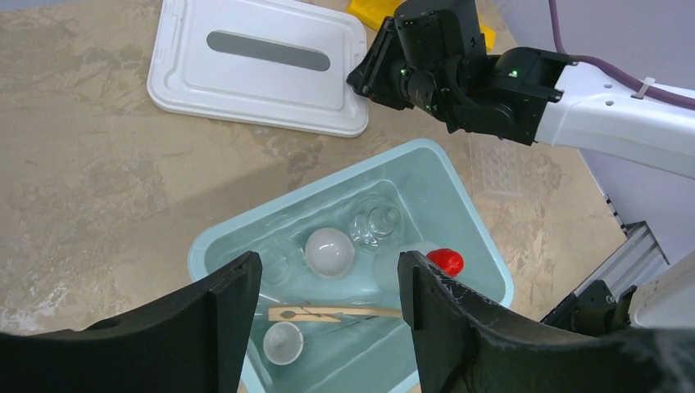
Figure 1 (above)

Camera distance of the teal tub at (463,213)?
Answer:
0.402m
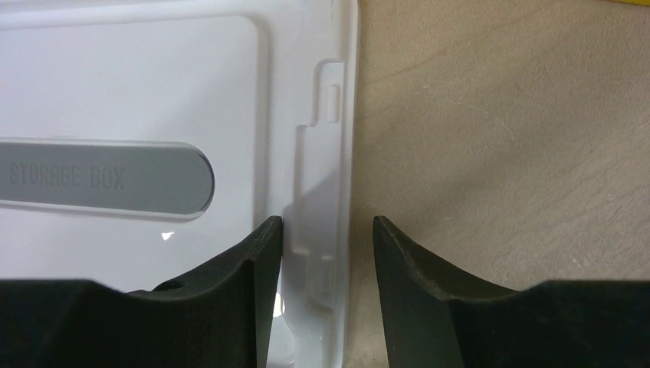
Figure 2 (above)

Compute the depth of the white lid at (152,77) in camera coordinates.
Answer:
0.159m
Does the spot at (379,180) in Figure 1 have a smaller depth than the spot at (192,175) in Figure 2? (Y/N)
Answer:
N
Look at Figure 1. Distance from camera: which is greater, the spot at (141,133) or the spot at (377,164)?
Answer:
the spot at (141,133)
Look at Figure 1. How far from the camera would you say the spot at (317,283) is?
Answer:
0.462m
